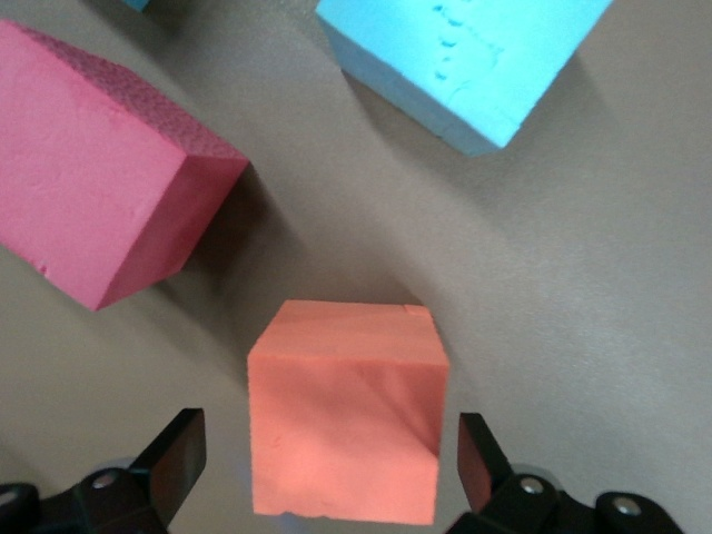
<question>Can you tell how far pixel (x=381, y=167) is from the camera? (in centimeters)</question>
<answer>approx. 17.5 centimeters</answer>
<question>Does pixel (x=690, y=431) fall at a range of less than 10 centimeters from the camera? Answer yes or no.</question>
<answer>no</answer>
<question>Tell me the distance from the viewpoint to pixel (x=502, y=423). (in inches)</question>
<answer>approx. 7.8 inches</answer>
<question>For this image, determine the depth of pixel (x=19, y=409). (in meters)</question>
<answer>approx. 0.212 meters</answer>
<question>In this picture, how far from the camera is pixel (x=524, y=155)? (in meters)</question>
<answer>approx. 0.170 meters</answer>
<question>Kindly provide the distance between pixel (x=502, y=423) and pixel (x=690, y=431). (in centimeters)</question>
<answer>approx. 8.4 centimeters</answer>
